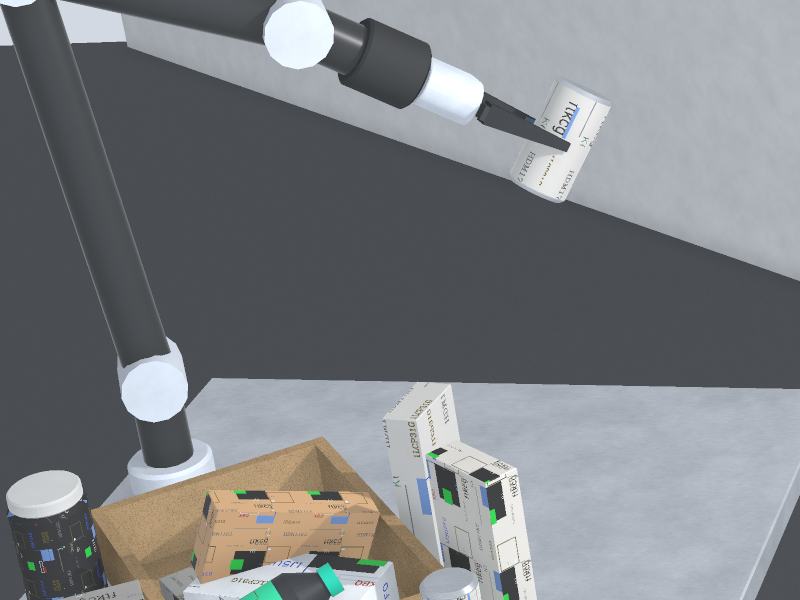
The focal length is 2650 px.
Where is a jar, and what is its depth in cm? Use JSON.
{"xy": [54, 536], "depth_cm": 261.0}
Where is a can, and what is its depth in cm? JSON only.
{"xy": [569, 123], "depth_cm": 280.6}
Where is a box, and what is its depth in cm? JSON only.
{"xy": [279, 528], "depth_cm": 256.8}
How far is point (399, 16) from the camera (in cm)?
628.6
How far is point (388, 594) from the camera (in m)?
2.549
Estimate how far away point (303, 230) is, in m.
6.058
